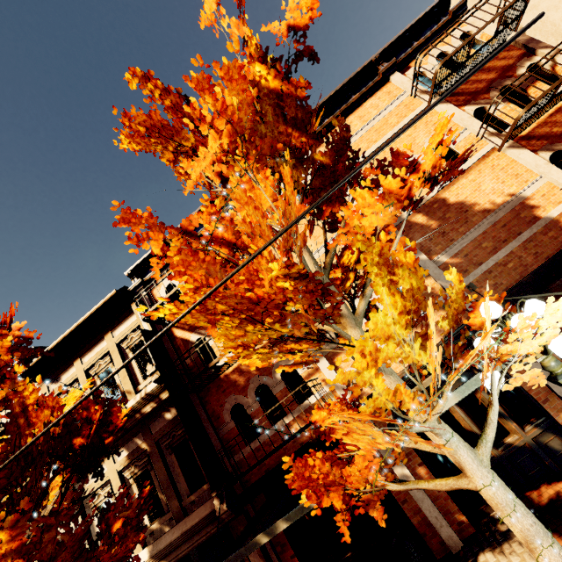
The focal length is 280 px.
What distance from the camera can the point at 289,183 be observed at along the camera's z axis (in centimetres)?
295

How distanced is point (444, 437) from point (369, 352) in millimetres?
1618

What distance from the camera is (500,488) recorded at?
3357 millimetres

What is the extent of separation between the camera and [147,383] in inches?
375

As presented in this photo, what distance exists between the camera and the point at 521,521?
321cm

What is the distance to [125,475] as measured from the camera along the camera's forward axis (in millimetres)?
8859

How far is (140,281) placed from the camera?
34.8 ft

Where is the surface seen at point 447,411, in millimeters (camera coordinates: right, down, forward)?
(4233, 3317, 7148)

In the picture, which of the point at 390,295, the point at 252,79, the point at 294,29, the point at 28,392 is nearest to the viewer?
the point at 390,295

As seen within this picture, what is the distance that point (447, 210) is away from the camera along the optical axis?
26.8ft

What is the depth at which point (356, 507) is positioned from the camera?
23.6ft

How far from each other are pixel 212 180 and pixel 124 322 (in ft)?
23.5

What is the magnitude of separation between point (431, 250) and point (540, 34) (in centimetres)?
900

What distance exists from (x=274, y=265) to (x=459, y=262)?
7007mm

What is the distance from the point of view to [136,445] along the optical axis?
9.00 metres

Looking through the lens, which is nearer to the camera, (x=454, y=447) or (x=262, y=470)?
(x=454, y=447)

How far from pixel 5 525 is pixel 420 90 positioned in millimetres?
13771

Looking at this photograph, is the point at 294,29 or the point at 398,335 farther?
the point at 294,29

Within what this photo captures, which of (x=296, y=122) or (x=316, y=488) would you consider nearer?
(x=316, y=488)

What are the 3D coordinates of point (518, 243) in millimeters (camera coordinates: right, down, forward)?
(6191, -973, 7324)

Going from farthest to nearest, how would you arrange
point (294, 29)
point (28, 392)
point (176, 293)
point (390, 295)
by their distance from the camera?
point (176, 293) > point (28, 392) > point (294, 29) > point (390, 295)

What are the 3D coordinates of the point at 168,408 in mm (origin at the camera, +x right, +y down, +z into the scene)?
(-3602, 4078, 8969)

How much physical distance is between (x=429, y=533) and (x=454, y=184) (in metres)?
8.98
